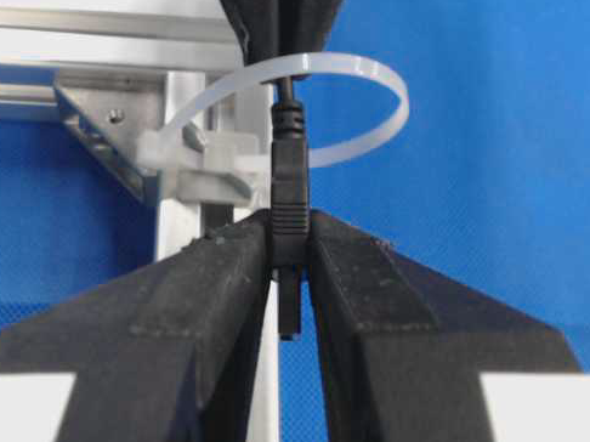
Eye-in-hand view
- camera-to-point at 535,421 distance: 6.5 cm
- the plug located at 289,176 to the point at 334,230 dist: 2.3 cm
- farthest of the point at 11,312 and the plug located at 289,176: the point at 11,312
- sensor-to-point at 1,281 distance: 20.7 cm
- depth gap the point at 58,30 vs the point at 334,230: 8.2 cm
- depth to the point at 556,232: 24.2 cm
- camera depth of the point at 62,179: 22.4 cm
